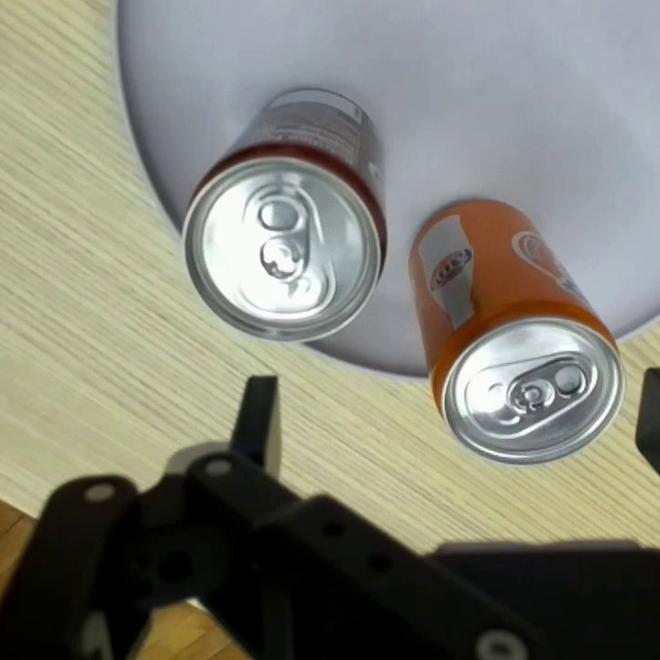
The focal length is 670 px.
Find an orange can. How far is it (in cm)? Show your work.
Pixel: (497, 265)
Edge pixels: (430, 386), (573, 283)
Apparent span = √((573 − 430)² + (386 − 283)²) = 176 px
Physical span ≈ 5.5 cm
Depth = focal length × physical span / apparent span = 670 × 5.5 / 176 = 20.9 cm
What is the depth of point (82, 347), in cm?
32.0
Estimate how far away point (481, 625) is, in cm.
7.1
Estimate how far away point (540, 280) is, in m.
0.205
